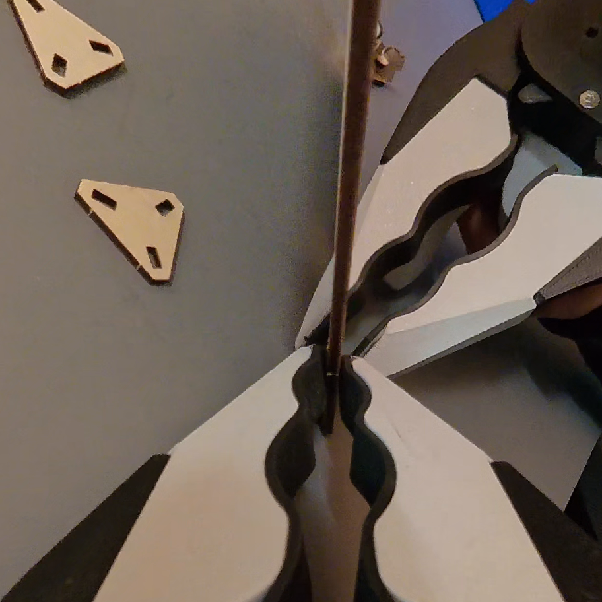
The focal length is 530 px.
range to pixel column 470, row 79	18 centimeters
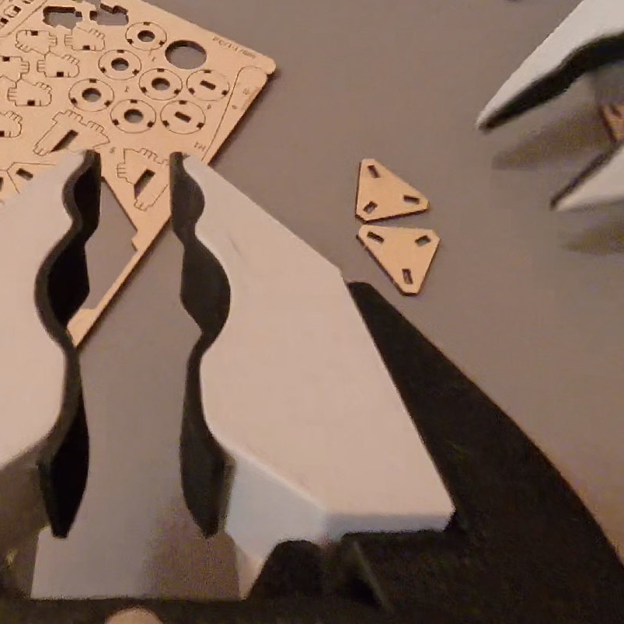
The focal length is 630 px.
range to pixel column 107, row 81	23 centimeters
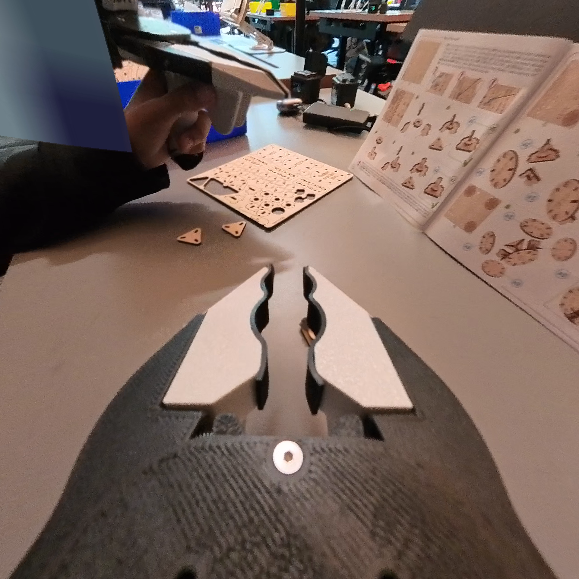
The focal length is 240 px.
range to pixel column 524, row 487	14 centimeters
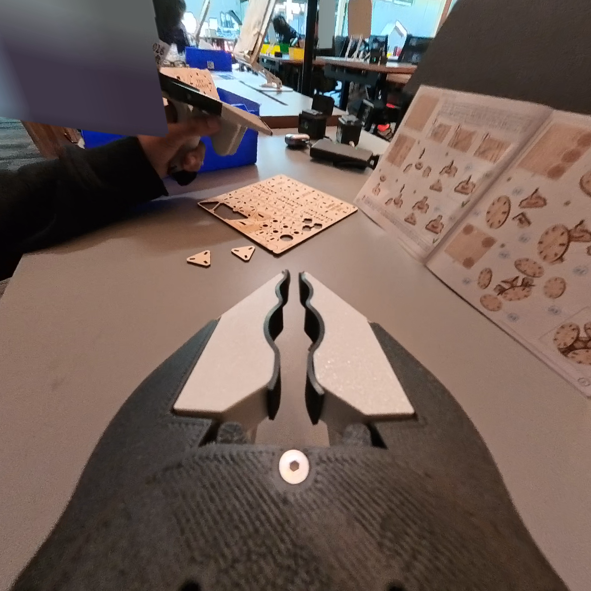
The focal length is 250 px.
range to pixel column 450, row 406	7 centimeters
